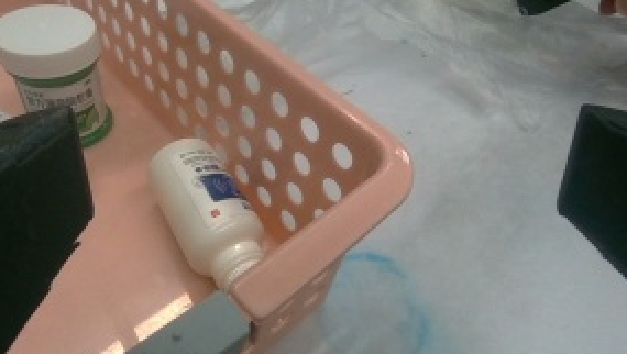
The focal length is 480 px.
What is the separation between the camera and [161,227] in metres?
0.201

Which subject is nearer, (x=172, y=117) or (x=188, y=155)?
(x=188, y=155)

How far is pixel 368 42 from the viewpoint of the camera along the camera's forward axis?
1.040 ft

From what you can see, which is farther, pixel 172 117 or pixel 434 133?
pixel 434 133

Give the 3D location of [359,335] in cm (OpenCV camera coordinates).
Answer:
(1.7, 6.0, 18.6)

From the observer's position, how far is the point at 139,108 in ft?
0.801

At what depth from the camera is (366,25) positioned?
0.330 meters

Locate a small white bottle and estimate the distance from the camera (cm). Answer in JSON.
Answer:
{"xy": [203, 207], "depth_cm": 17.4}

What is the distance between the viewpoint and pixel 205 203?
17.5 centimetres

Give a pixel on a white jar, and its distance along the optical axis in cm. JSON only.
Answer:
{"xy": [49, 62], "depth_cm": 18.5}

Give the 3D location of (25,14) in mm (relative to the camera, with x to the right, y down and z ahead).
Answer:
(-124, -70, 197)

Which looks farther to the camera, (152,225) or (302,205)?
(152,225)

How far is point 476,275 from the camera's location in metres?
0.211

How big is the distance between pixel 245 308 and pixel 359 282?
11.0 cm

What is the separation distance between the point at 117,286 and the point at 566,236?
0.666 ft

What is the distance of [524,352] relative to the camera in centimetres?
19.1

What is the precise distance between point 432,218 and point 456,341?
0.194 ft

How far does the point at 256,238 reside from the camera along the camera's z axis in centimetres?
17.8

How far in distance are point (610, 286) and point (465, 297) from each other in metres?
0.070
